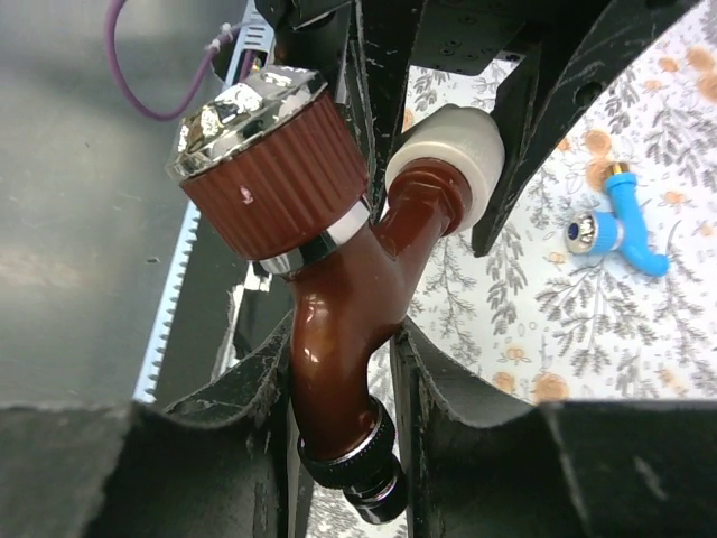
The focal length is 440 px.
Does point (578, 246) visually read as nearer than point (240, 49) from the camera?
Yes

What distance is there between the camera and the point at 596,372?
0.36 meters

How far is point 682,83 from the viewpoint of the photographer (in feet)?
1.54

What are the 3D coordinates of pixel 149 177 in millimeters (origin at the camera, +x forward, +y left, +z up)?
(413, 196, 88)

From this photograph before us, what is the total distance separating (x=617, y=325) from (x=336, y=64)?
1.191ft

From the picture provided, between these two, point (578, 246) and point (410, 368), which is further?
point (578, 246)

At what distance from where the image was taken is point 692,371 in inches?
14.33

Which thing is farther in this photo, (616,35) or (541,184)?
(541,184)

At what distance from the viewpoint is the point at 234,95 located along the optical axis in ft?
0.28

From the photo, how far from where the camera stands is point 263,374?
9.3 cm

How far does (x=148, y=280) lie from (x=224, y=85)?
21.9cm

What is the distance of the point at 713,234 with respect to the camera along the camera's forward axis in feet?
1.34

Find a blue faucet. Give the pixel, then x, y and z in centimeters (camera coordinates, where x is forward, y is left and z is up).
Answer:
(626, 228), at (38.3, -23.8, 3.7)

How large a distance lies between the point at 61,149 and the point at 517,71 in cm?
43.3

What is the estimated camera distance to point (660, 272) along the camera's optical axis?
0.38 m

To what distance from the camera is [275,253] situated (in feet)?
0.31

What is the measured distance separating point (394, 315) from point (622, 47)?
0.10 m

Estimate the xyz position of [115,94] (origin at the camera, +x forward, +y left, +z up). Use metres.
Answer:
(0.446, 0.247, 0.180)
